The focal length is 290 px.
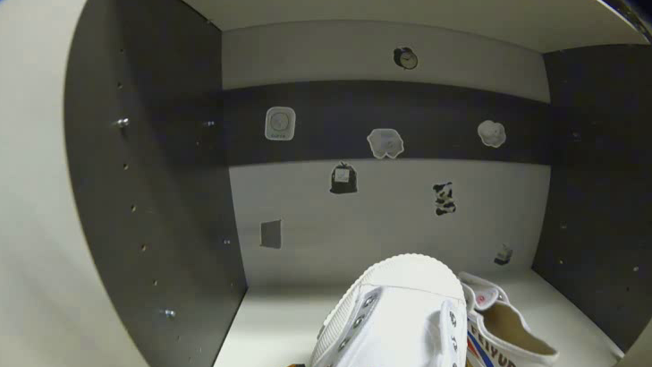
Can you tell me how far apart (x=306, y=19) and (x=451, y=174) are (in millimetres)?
316

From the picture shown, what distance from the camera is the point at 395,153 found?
370mm

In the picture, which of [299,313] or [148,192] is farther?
[299,313]

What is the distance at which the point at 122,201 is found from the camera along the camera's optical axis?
13.9 cm

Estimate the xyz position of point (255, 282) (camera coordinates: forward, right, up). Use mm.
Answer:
(395, -107, -166)

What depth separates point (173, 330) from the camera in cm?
17.0

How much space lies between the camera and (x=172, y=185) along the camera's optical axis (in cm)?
20.8

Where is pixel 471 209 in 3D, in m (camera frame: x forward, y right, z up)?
(0.380, 0.214, -0.035)

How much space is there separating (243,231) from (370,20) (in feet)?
1.27

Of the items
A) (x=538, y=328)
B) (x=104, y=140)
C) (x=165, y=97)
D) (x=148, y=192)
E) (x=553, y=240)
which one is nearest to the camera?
(x=104, y=140)

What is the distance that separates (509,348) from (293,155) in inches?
13.50

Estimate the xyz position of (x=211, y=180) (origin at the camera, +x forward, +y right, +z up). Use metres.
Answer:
(0.297, -0.125, 0.007)

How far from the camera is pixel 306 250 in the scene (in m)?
0.39

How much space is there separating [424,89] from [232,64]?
0.843ft

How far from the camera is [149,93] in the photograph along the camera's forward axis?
17.2 centimetres

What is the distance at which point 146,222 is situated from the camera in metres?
0.16

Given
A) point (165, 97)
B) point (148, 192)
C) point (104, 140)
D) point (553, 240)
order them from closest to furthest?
1. point (104, 140)
2. point (148, 192)
3. point (165, 97)
4. point (553, 240)

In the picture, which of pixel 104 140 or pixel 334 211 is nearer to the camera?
pixel 104 140

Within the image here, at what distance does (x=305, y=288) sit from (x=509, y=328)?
0.950 ft

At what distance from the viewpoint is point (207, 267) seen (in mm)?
261

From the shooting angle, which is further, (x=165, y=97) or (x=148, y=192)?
(x=165, y=97)

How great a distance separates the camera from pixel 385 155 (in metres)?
0.37

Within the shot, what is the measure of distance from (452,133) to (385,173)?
0.12 meters
